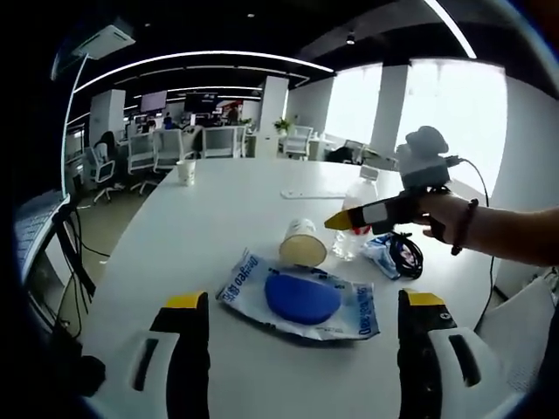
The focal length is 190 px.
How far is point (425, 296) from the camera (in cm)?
8.1
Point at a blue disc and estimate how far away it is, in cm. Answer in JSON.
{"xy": [303, 301], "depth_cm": 23.0}
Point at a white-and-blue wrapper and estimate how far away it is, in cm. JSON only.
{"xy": [354, 320], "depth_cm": 21.0}
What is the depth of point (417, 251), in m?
0.353
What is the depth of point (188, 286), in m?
0.225
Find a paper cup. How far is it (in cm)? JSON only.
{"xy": [301, 248], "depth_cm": 28.5}
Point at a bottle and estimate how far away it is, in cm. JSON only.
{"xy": [348, 242], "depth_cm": 31.2}
